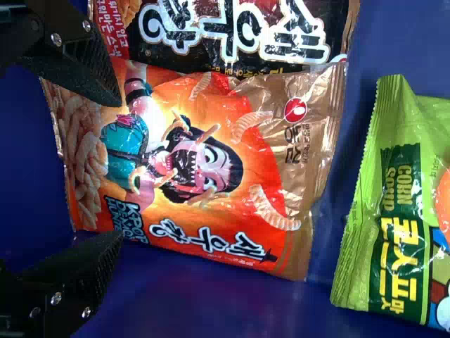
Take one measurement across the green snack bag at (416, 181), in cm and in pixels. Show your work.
Physical span ≈ 14.8 cm
Edge pixels: (389, 314), (434, 97)
Apparent span = √((434 − 389)² + (314 − 97)²) = 222 px
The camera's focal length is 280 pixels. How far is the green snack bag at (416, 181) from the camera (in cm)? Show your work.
Depth = focal length × physical span / apparent span = 280 × 14.8 / 222 = 18.7 cm
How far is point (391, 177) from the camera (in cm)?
17.7
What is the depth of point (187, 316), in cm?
18.9
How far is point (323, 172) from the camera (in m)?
0.189
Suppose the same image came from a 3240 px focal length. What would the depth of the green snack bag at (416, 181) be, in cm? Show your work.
Depth = focal length × physical span / apparent span = 3240 × 14.8 / 222 = 216.0 cm
